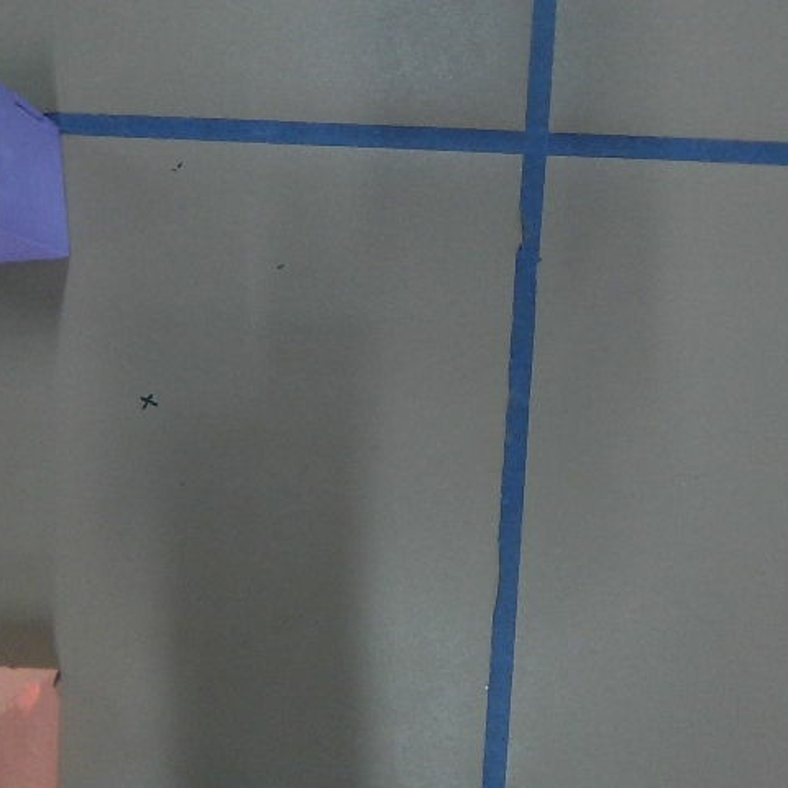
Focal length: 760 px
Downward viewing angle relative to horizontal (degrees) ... 88
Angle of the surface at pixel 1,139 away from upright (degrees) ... 1
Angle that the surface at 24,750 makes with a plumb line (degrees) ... 0
